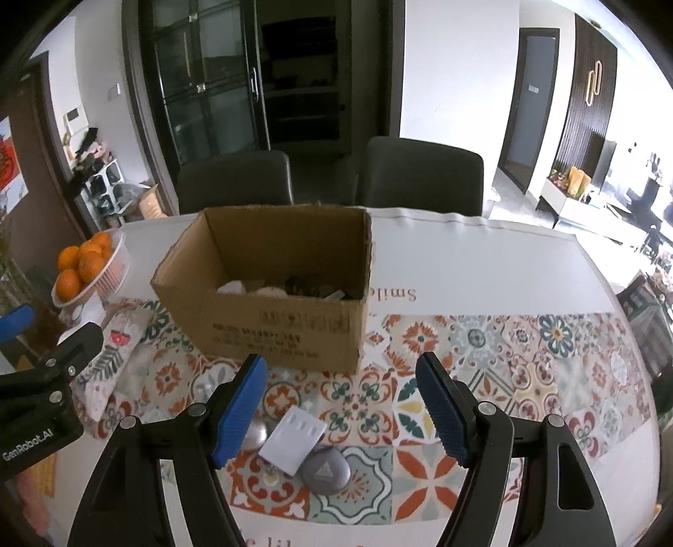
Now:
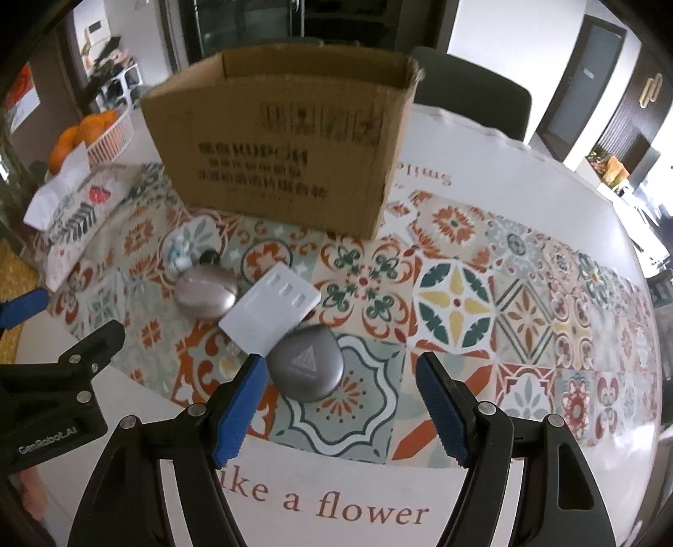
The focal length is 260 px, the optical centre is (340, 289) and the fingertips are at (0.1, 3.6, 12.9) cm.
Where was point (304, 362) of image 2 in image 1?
[324, 472]
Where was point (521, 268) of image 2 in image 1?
[482, 359]
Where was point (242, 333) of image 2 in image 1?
[276, 457]
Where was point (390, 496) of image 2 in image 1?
[398, 543]
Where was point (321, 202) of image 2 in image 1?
[314, 359]
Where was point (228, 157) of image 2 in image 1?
[238, 334]
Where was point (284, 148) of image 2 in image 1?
[281, 333]
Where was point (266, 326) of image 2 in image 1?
[292, 453]
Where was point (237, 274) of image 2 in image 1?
[262, 414]
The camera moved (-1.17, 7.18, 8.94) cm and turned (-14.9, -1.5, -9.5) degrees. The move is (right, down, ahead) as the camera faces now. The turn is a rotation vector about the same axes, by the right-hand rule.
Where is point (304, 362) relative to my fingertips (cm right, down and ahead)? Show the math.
In image 1: (324, 472)
Lens distortion: too large to triangulate
Depth ≈ 17.3 cm
Right of the camera ≈ -2.5 cm
Down from the camera ≈ 5.0 cm
From the fingertips = (right, down, depth) - fingertips = (-2.5, 5.0, 17.3) - (0.1, 3.6, 12.9) = (-2.6, 1.4, 4.4) cm
Is that point where the fingertips would close? no
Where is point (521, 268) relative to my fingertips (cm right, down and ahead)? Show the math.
In image 1: (482, 359)
Lens distortion: too large to triangulate
Depth ≈ 25.2 cm
Right of the camera ≈ 21.5 cm
Down from the camera ≈ -2.5 cm
From the fingertips = (right, down, depth) - fingertips = (21.5, -2.5, 25.2) - (0.1, 3.6, 12.9) = (21.4, -6.1, 12.3) cm
Is that point where the fingertips would close? no
